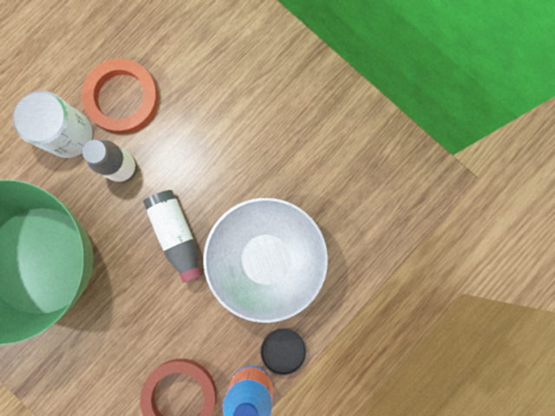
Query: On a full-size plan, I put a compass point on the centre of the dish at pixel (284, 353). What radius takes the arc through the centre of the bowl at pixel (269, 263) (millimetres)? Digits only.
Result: 137
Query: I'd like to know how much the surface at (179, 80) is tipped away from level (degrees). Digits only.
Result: 0
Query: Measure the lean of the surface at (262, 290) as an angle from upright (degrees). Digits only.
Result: 58
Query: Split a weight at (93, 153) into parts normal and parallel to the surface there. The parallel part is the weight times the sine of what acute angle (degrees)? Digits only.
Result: 0
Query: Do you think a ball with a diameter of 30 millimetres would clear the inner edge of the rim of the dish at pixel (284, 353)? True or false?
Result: true
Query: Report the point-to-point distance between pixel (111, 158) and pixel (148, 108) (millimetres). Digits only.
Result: 126
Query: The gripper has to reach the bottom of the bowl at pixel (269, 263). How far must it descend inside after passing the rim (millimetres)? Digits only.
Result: 52
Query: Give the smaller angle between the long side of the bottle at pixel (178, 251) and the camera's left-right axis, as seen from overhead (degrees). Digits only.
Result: 66
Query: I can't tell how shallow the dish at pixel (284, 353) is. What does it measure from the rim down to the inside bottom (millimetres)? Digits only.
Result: 8
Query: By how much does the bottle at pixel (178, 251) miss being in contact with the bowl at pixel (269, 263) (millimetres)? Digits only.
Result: 18
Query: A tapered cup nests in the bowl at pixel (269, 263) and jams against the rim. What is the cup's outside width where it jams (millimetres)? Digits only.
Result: 168
